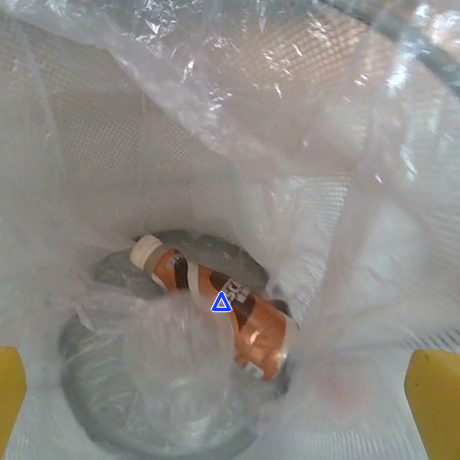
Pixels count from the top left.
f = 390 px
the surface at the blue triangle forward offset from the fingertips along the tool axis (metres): 0.191
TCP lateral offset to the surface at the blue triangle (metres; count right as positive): 0.007
